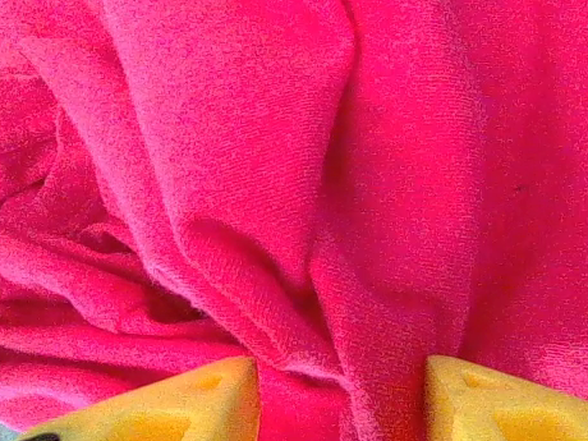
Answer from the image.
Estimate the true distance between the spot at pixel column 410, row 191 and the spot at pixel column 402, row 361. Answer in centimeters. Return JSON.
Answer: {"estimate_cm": 3.8}
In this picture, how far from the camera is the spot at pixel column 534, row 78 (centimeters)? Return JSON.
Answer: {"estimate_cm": 12.4}
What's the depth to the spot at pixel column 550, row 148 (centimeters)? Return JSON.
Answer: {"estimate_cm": 12.1}
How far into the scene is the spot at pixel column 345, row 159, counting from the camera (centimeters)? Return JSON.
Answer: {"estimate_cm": 11.9}
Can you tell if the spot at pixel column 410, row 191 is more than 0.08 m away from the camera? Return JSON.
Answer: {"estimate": true}
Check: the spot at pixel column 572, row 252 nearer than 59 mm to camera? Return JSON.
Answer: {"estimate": false}
